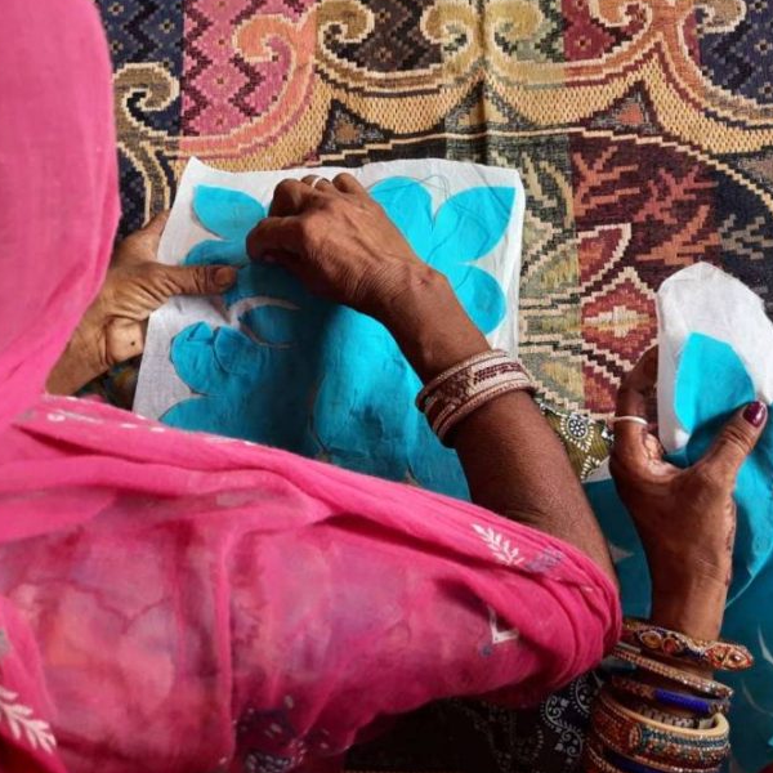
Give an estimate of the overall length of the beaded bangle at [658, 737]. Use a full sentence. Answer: End to end, the beaded bangle at [658, 737] spans about 0.068 metres.
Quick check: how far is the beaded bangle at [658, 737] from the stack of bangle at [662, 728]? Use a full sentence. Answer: distance from the beaded bangle at [658, 737] to the stack of bangle at [662, 728] is roughly 0.004 metres
